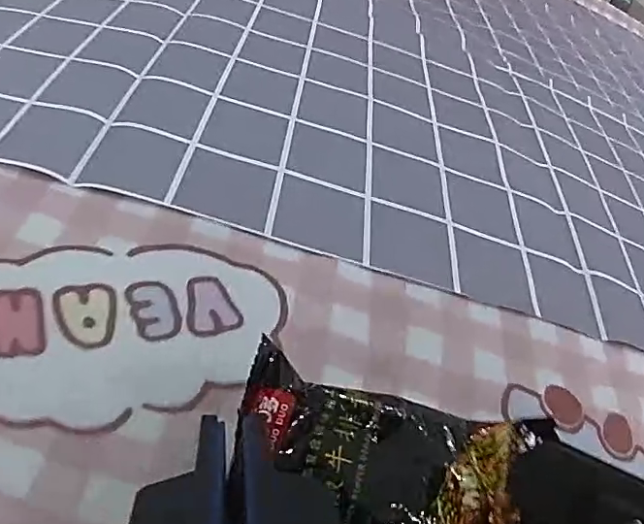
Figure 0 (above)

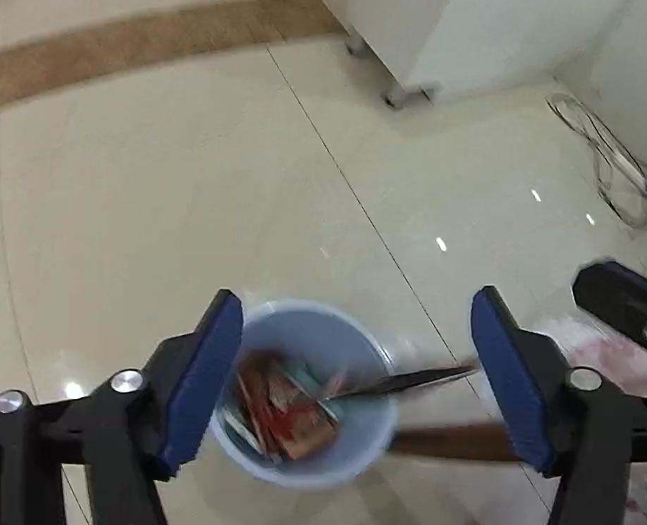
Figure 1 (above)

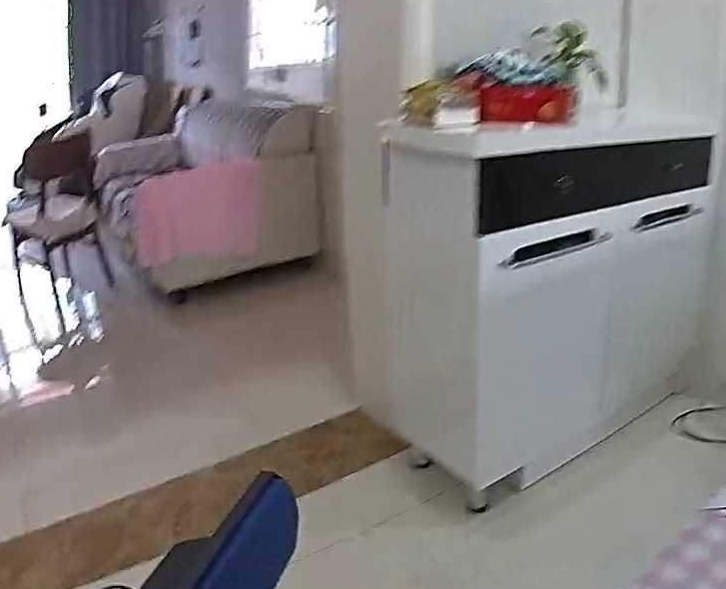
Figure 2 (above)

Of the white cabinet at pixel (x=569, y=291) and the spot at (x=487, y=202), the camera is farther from the white cabinet at pixel (x=569, y=291).
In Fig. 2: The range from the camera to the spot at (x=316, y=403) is 75.2 inches.
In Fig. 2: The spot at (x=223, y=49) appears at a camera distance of 149.8 inches.
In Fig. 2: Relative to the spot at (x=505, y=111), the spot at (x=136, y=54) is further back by 161.8 inches.
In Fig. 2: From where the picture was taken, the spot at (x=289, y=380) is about 81.0 inches away.
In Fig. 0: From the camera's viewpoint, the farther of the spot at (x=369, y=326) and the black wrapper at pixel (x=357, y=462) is the spot at (x=369, y=326).
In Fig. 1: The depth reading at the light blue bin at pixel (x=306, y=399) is 28.0 inches.
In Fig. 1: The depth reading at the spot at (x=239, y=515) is 25.6 inches.
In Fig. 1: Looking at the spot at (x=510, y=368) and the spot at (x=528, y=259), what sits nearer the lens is the spot at (x=510, y=368).
